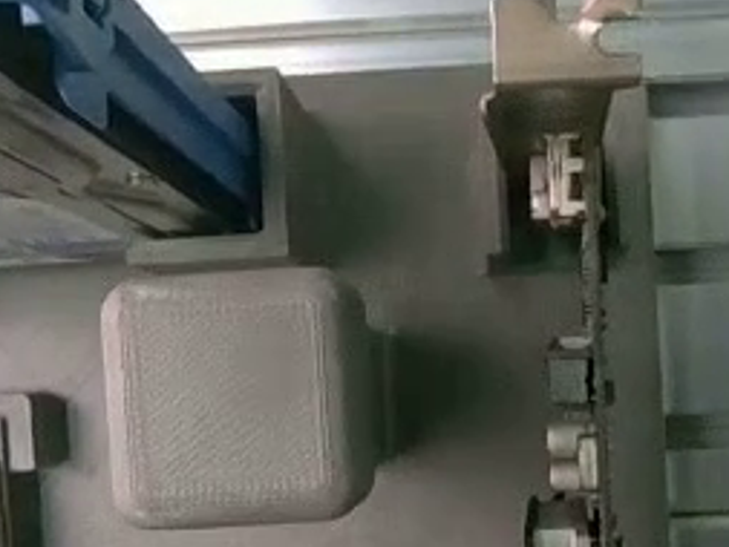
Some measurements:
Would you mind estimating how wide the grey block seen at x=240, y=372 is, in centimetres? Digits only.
3.1
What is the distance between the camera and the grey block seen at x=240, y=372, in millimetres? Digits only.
126
